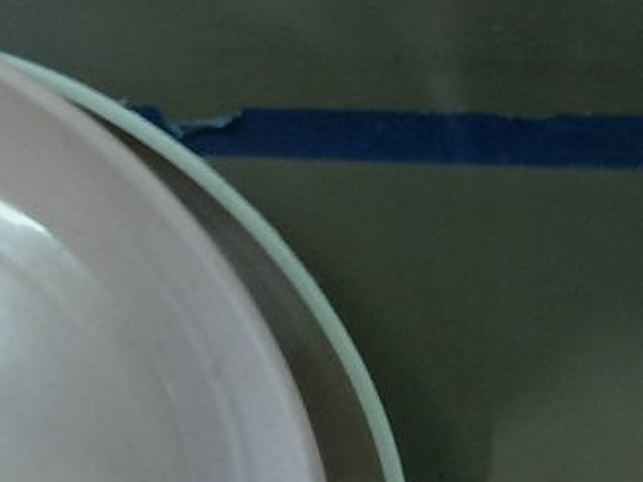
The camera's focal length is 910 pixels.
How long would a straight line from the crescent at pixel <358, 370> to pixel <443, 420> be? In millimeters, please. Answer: 29 millimeters
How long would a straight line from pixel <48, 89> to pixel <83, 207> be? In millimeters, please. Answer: 22 millimeters
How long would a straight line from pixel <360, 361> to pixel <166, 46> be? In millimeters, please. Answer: 72 millimeters
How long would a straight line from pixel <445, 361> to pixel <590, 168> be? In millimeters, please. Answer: 47 millimeters
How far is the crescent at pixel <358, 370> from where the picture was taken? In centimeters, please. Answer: 17.3 centimeters
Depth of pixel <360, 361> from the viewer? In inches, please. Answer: 6.8 inches
